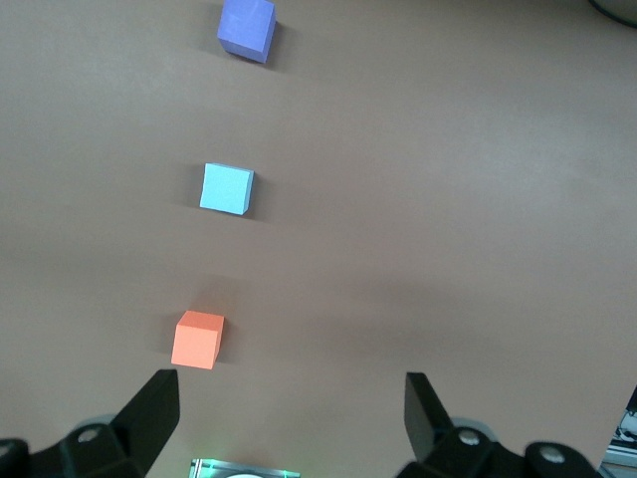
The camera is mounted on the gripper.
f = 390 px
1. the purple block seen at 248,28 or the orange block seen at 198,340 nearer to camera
The purple block.
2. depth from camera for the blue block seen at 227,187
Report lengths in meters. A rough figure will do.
0.51 meters.
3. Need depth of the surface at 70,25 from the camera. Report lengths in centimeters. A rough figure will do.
51 centimeters.
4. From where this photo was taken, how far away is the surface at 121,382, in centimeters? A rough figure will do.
63 centimeters.
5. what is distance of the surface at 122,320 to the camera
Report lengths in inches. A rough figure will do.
24 inches.
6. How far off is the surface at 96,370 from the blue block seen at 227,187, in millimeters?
385 millimeters.
